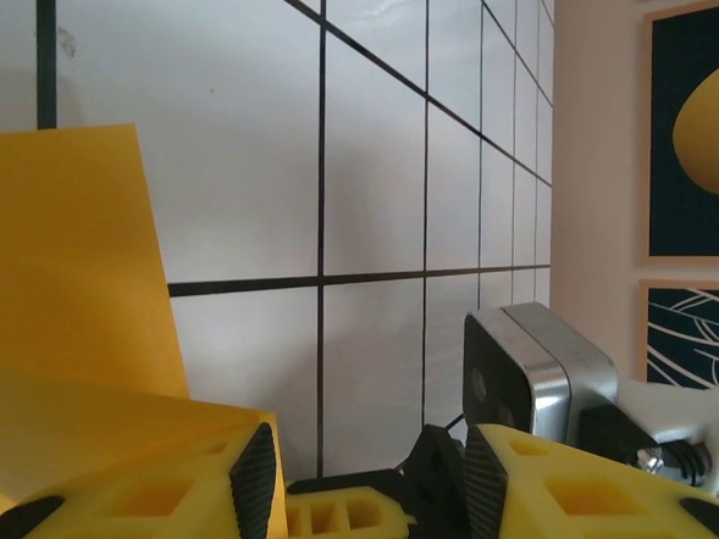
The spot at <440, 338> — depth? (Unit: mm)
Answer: It's about 296 mm away.
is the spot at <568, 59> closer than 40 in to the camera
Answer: yes
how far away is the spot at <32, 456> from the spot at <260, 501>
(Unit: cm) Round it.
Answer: The distance is about 5 cm.
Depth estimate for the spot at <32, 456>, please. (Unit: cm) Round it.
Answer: I'd estimate 9 cm.
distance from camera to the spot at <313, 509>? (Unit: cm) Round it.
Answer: Depth: 14 cm.
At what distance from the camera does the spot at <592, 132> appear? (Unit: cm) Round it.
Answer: That's 65 cm.
